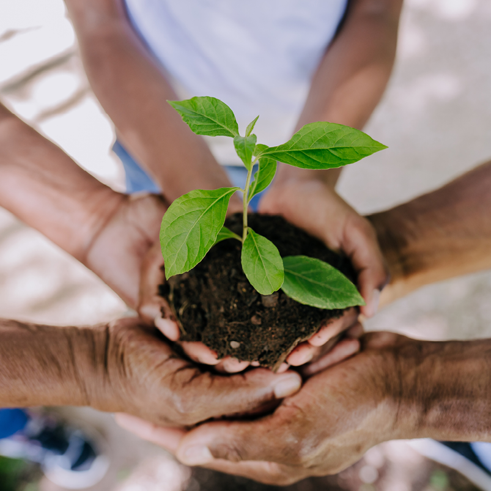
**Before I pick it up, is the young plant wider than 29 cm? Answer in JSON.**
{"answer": false}

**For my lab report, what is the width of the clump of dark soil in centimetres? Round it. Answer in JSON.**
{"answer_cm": 11}

